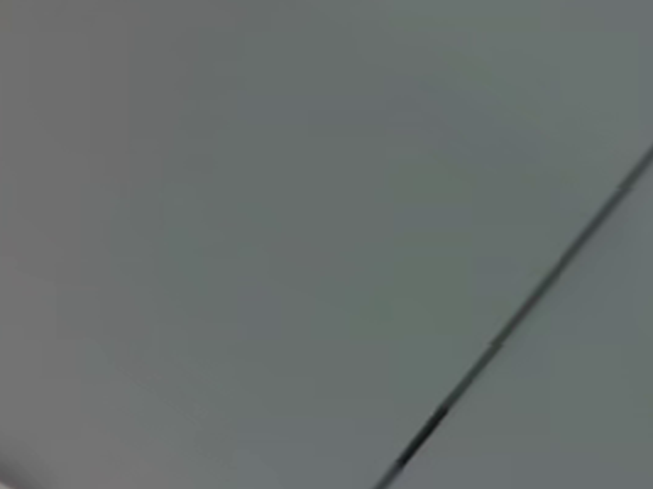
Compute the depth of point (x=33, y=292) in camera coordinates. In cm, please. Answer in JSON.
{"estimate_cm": 89.5}
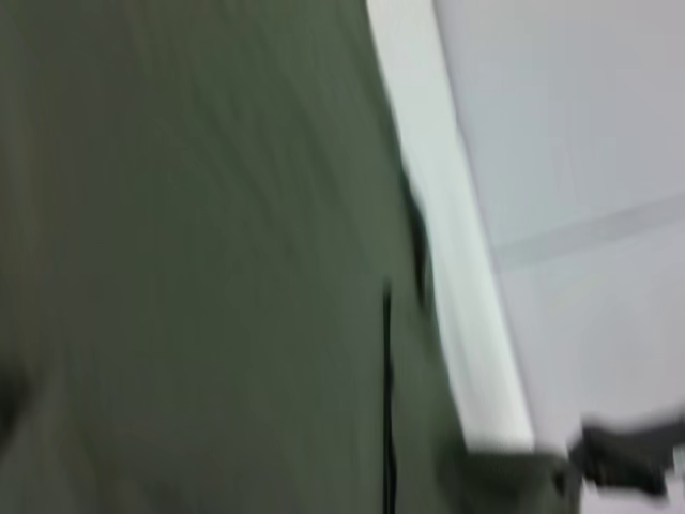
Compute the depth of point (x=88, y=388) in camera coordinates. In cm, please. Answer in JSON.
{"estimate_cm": 24.6}
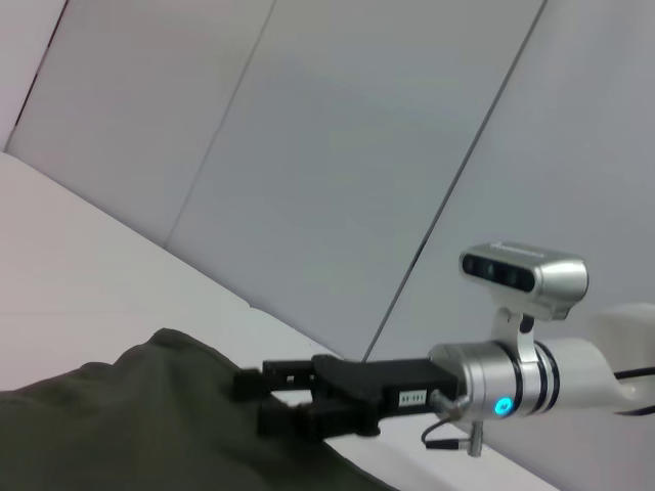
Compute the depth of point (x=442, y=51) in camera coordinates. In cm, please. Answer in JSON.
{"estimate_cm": 85.6}
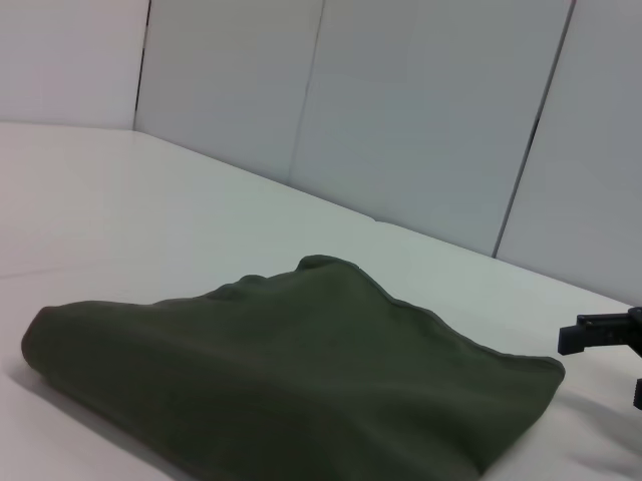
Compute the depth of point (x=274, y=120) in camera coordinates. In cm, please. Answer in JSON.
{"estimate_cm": 105.7}
